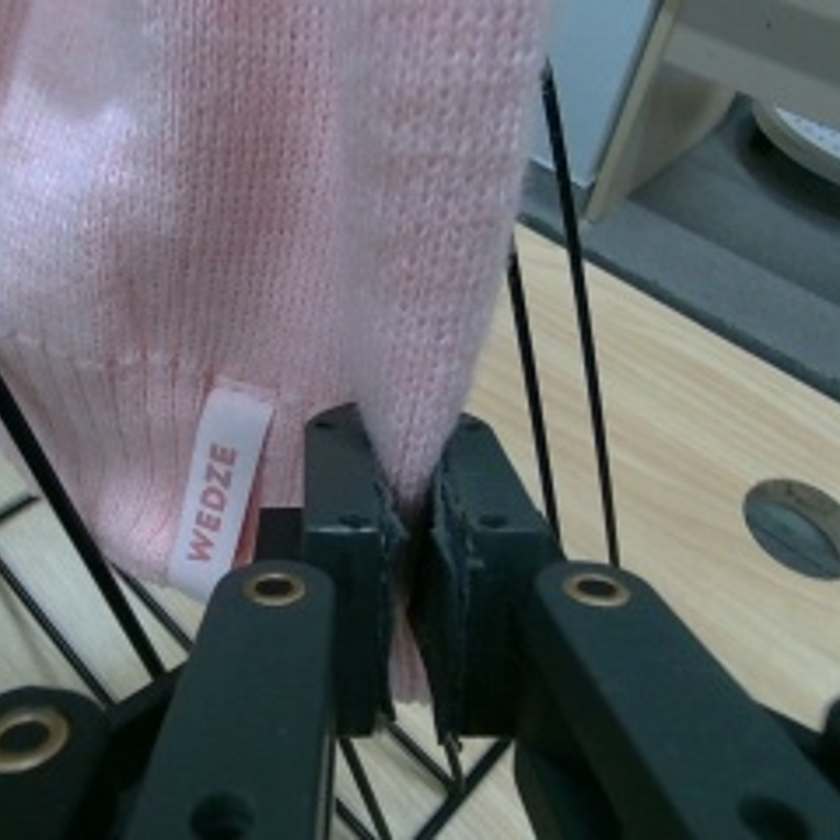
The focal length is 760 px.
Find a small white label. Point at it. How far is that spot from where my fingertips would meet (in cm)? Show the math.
Where the fingertips would meet: pixel (387, 477), depth ≈ 11.2 cm
Small white label: pixel (239, 414), depth ≈ 12.6 cm
Ahead = object depth - fingertip depth = 12.6 - 11.2 = 1.4 cm
Right of the fingertips ≈ -2.3 cm
Down from the fingertips ≈ -0.9 cm
Distance = sqrt(ahead^2 + right^2 + down^2) = sqrt(1.4^2 + (-2.3)^2 + (-0.9)^2) = 2.8 cm
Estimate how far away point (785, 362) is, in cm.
123.2
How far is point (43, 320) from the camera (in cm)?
12.4
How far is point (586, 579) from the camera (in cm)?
7.1
